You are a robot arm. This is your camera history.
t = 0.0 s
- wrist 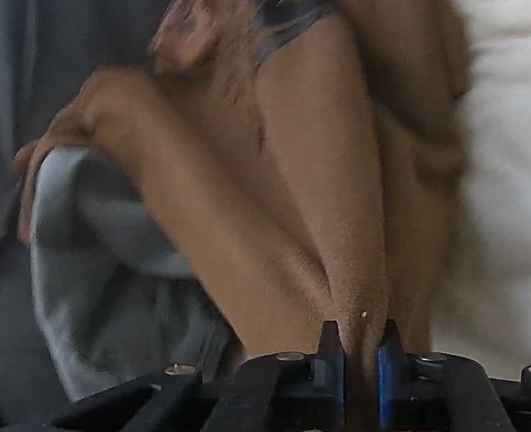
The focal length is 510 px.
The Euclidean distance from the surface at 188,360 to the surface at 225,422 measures 0.351 metres.
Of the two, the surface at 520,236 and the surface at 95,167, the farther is the surface at 95,167.
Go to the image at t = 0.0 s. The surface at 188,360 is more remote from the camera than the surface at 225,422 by 0.335 metres.
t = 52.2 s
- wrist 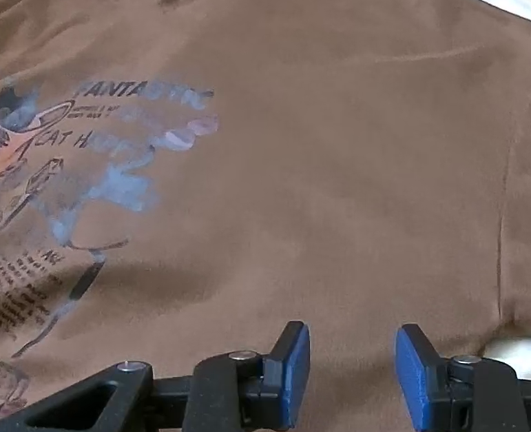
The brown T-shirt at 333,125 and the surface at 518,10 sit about 0.182 metres from each other.
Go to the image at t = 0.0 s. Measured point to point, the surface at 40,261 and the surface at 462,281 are 0.292 metres apart.
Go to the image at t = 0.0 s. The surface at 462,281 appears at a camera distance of 0.246 metres.
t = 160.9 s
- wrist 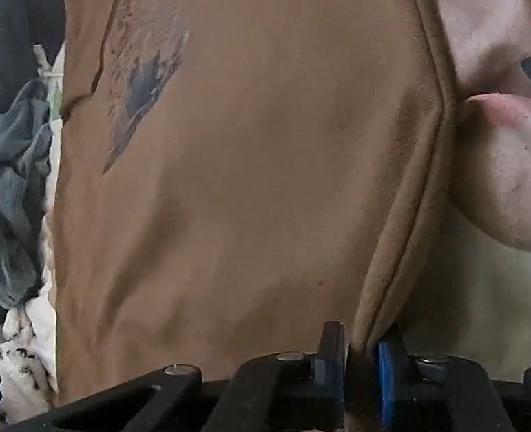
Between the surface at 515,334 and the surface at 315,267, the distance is 0.091 metres.
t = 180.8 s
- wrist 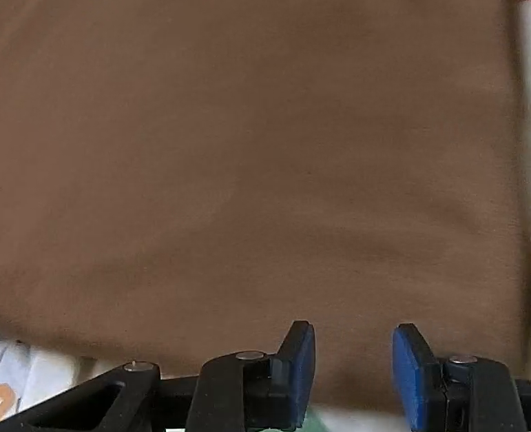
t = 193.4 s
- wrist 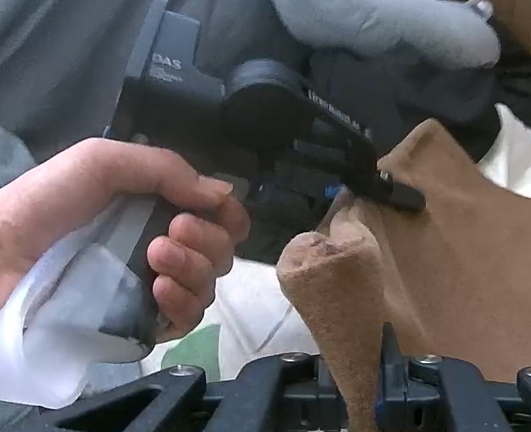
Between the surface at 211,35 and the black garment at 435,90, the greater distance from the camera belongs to the surface at 211,35.
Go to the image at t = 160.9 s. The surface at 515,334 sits 0.158 metres from the camera.
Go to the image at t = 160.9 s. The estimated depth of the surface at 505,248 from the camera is 0.163 metres.
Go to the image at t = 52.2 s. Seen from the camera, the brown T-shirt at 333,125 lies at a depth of 0.289 metres.
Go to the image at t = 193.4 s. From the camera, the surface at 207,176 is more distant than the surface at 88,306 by 0.067 metres.
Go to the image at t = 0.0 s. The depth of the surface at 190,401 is 0.083 metres.
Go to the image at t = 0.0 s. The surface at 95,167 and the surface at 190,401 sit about 0.319 metres from each other.
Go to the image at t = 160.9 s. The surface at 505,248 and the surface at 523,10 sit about 0.085 metres from each other.
